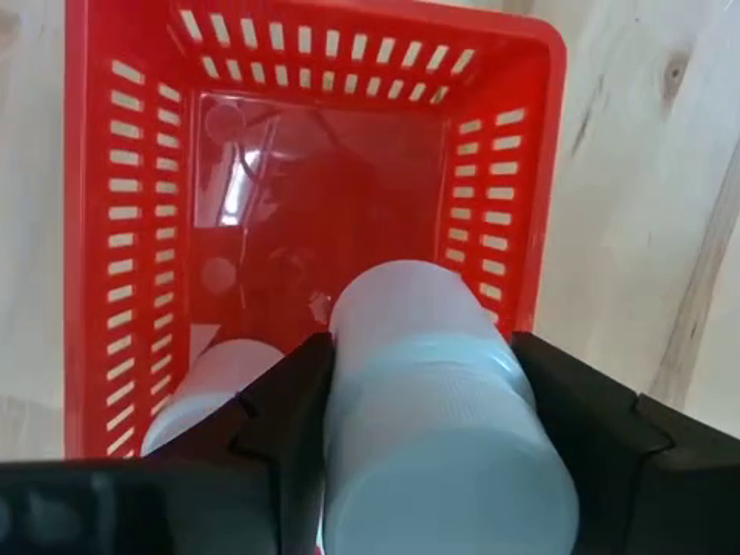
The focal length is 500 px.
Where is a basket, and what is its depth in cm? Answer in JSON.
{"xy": [312, 139], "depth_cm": 16.9}
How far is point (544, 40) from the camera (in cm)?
11.9
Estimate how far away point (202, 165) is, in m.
0.17
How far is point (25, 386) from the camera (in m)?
0.17
